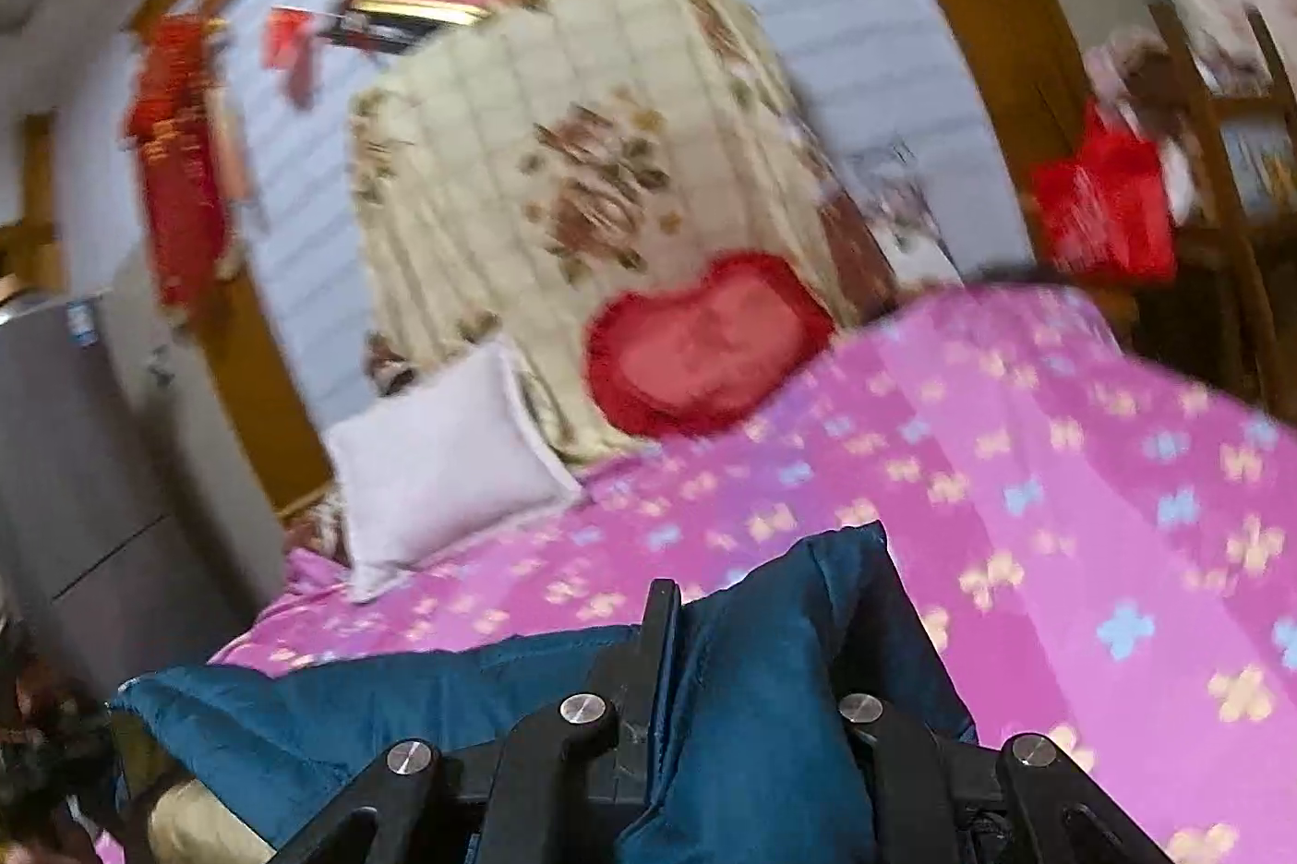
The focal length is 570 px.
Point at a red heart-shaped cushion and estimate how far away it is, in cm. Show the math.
Position in the image: (693, 358)
Edges: (592, 393), (818, 304)
Size in pixels = √((818 − 592)² + (393 − 304)²) = 243 px
Physical size ≈ 46.5 cm
Distance from the camera = focal length × physical size / size in pixels = 570 × 46.5 / 243 = 109.1 cm
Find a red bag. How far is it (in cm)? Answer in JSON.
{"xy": [1104, 204], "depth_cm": 79.0}
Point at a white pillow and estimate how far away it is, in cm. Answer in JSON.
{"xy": [442, 462], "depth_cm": 88.0}
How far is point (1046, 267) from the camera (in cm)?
105.2
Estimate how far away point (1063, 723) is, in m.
0.224
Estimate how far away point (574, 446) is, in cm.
104.5
